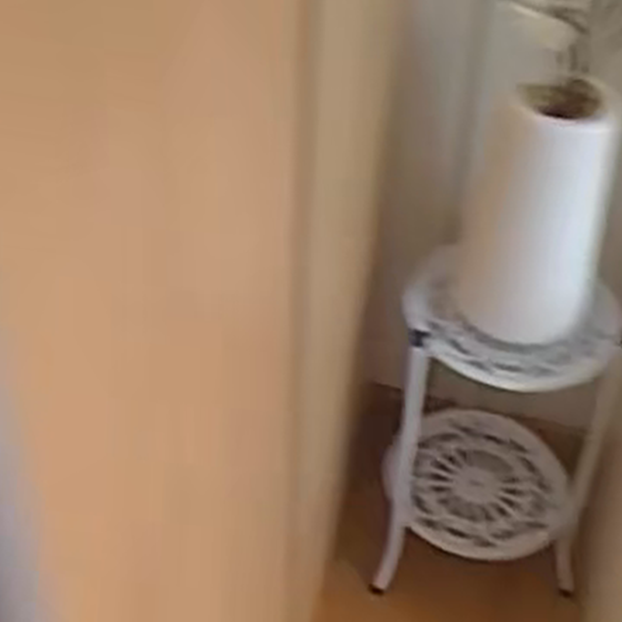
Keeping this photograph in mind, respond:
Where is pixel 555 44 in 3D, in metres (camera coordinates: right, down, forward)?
(0.215, -0.236, 0.963)

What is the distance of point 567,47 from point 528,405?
2.204 ft

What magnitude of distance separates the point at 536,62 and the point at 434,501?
2.100 feet

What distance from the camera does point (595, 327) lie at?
4.036ft

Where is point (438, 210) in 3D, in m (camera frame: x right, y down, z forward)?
(0.143, -0.115, 1.243)

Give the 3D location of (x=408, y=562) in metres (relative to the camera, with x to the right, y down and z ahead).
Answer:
(0.118, 0.306, 1.398)

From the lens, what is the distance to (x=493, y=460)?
1.472 m

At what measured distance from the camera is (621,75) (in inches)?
39.83

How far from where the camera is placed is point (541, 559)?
4.528 ft

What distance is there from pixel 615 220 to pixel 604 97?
0.178m

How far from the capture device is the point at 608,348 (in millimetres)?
1192

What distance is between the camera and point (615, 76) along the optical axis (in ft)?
3.330

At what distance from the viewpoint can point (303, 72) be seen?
75.8cm

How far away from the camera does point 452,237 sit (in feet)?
4.239

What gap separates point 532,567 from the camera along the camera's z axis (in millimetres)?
1374
